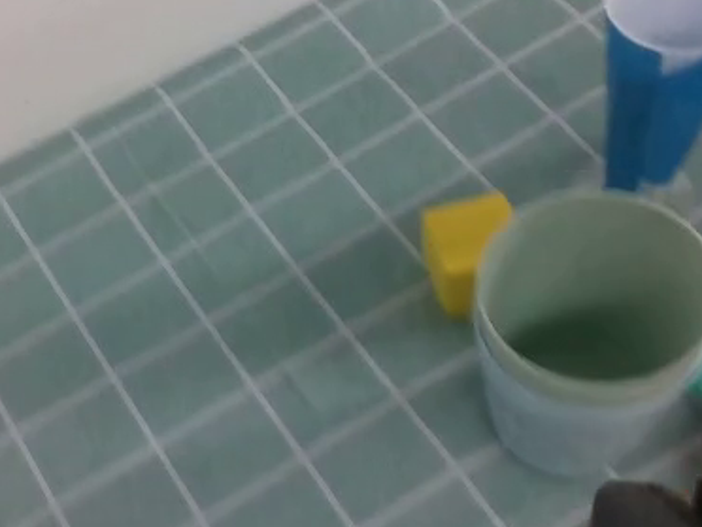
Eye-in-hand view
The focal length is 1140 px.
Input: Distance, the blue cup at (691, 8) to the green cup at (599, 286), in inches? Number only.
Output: 4.1
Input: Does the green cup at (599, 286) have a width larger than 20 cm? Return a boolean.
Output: false
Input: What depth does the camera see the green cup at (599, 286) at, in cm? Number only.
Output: 43.0
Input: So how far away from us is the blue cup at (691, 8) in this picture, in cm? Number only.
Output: 41.7
